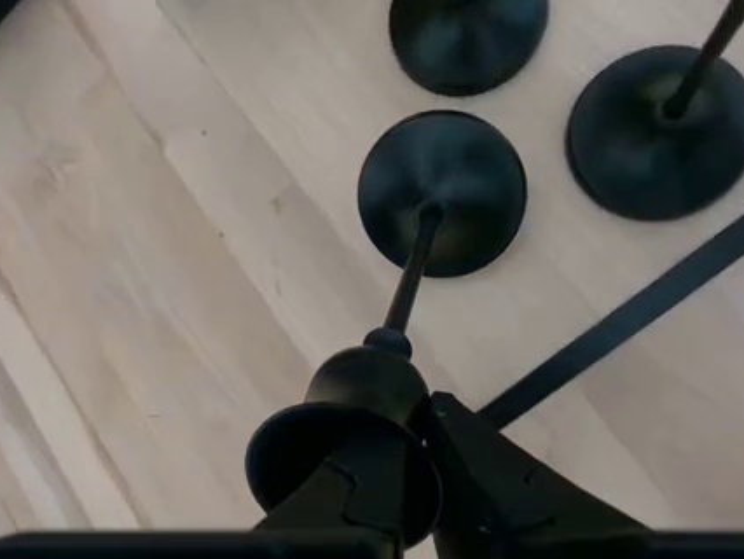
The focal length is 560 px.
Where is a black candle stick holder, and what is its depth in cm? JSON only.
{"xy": [662, 124], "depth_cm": 20.8}
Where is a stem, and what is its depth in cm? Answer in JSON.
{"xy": [687, 93], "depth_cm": 18.8}
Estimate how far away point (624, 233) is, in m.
0.23
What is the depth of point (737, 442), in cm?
34.3
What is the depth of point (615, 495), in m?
0.36
